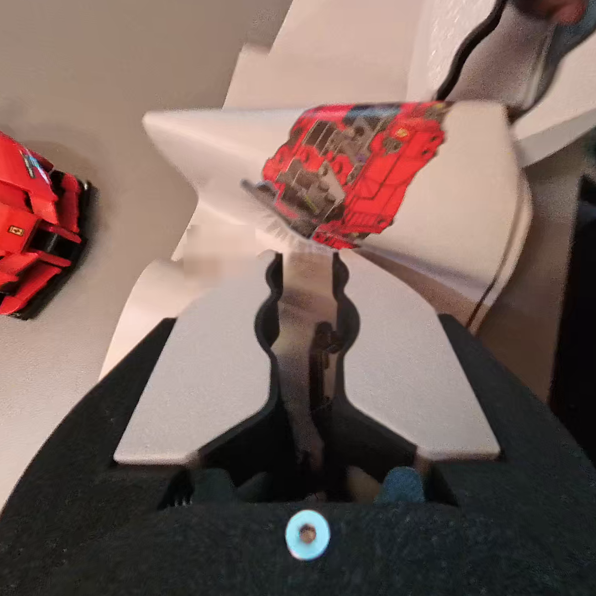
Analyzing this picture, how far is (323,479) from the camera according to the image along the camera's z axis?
13.8 cm

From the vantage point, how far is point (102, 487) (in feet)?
0.203

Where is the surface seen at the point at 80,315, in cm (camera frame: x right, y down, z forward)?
(-9.0, 0.7, 15.5)

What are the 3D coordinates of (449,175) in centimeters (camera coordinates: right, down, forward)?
(4.7, -3.8, 11.0)

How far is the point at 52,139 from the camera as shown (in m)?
0.169

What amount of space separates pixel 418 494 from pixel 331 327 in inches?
3.28

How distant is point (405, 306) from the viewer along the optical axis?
97 mm

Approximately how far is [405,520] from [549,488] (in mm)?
25

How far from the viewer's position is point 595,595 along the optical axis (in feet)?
0.157

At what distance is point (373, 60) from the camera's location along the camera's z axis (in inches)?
6.71

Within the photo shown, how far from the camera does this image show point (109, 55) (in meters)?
0.175

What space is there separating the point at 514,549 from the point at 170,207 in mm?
159

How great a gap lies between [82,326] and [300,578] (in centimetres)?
14.1

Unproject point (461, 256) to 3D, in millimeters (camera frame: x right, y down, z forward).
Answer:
(54, -14, 118)

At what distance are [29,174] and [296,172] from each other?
106mm

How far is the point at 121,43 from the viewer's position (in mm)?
176

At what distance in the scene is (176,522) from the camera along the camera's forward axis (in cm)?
5.3

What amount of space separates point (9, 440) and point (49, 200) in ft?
0.308
